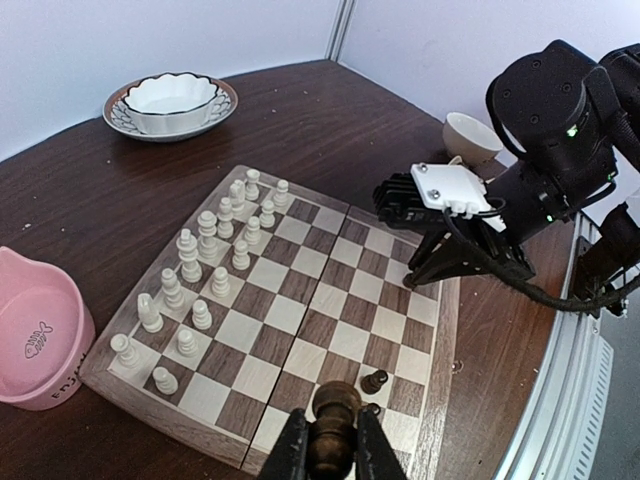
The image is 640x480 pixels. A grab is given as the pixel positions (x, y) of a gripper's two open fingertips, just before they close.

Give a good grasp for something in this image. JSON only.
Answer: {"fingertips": [[123, 306], [183, 331]]}

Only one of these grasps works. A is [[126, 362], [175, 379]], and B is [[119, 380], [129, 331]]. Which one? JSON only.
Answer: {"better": "B", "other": "finger_hits_object"}

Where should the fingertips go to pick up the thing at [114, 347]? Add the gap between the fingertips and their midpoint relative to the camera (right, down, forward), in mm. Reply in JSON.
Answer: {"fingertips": [[108, 350], [149, 361]], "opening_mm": 35, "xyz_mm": [-148, 78, 210]}

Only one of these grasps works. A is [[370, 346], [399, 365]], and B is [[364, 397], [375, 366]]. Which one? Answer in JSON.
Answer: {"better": "B", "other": "misses"}

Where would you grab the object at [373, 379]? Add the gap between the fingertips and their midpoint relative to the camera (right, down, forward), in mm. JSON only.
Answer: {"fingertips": [[357, 367], [386, 400]], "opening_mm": 35, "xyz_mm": [34, 104, 248]}

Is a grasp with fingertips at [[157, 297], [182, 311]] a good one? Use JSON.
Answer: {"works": false, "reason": "blocked"}

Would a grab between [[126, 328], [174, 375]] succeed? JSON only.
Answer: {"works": false, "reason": "misses"}

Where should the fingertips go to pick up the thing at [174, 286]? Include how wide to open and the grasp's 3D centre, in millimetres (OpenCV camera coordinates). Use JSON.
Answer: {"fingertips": [[161, 291], [187, 303]], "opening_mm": 25, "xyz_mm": [-124, 38, 248]}

